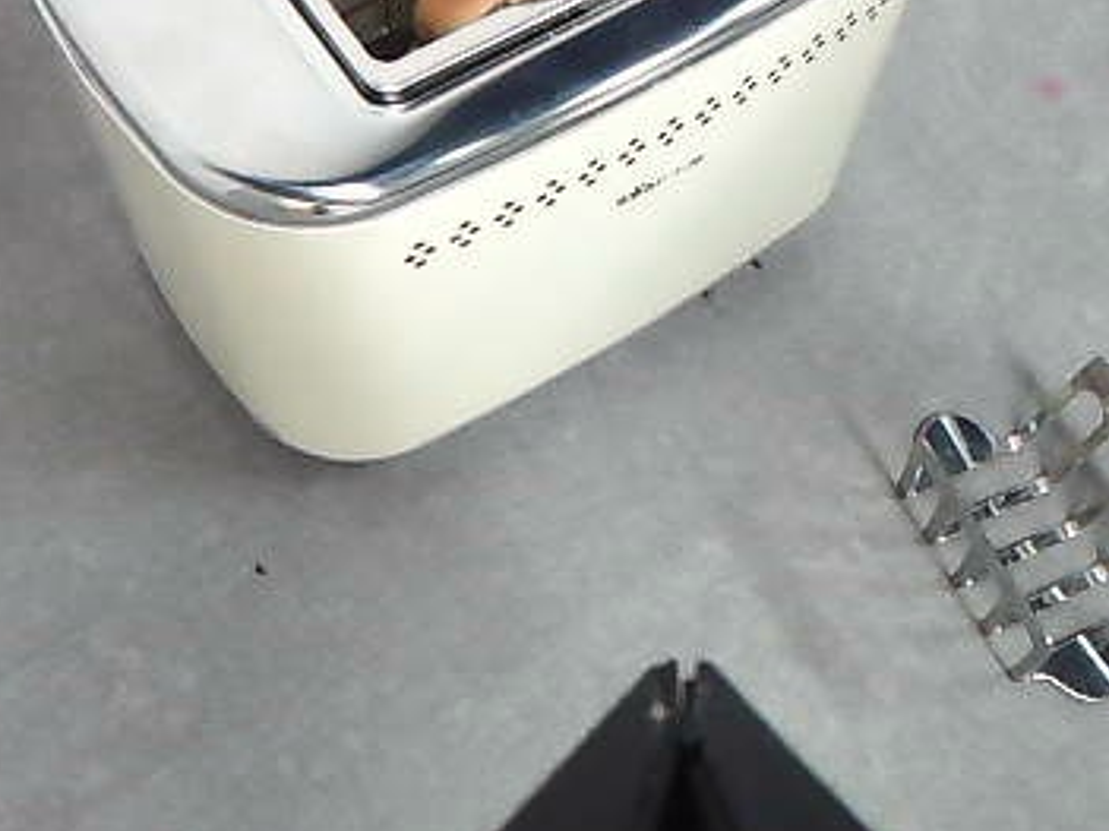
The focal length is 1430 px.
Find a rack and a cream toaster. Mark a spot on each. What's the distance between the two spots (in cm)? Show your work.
Rack: pixel (1060, 526), depth ≈ 52.6 cm
Cream toaster: pixel (472, 137), depth ≈ 35.1 cm
Difference across the image ≈ 21.8 cm
Depth difference = 52.6 − 35.1 = 17.5 cm
Straight-line distance = √(difference across the image² + depth difference²) = √(21.8² + 17.5²) = 28.0 cm
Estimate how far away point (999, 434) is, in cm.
54.2
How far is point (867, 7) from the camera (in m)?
0.424
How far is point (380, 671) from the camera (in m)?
0.476
